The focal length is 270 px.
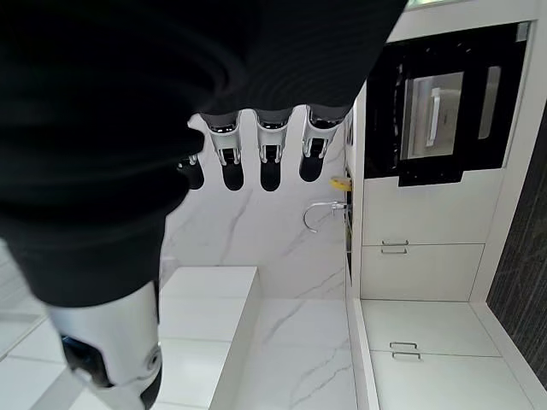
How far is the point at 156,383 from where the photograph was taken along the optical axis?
0.08m

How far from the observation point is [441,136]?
96.5 centimetres

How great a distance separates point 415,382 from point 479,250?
0.59 meters

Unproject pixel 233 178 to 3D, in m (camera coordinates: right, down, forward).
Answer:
(-0.020, -0.030, 0.205)

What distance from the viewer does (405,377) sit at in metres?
1.01

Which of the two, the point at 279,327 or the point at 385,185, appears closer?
the point at 385,185

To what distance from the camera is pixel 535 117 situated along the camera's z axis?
2.912ft

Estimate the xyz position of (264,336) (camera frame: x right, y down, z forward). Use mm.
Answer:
(27, 745, 1706)

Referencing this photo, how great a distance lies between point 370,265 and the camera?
123.9cm

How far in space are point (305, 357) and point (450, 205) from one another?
1097 mm

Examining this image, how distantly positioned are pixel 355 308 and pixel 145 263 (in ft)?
4.55

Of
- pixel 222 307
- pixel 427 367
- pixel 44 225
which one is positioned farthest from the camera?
pixel 222 307

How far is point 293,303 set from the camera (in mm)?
1898

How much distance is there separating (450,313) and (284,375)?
889mm

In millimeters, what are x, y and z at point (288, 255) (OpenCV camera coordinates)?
(183, 243, 1740)

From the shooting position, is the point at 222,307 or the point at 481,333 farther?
the point at 222,307

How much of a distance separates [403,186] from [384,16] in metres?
1.12

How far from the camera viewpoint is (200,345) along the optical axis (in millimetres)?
1369

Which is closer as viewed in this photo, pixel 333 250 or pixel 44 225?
pixel 44 225

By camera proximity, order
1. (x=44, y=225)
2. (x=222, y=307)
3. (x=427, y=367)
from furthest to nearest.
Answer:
(x=222, y=307), (x=427, y=367), (x=44, y=225)

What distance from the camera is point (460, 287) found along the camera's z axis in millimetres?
1215

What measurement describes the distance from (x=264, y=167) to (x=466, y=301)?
1.48 meters

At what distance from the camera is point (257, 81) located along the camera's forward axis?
7.1 centimetres
